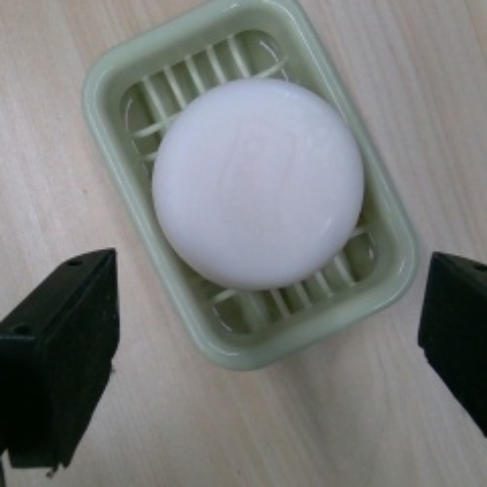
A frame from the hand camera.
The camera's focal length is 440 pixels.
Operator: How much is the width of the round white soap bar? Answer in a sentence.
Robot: A grasp on the round white soap bar requires a jaw opening of about 0.064 metres.
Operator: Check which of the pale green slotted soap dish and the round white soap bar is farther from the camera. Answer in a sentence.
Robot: Between the pale green slotted soap dish and the round white soap bar, the greater distance from the camera belongs to the pale green slotted soap dish.
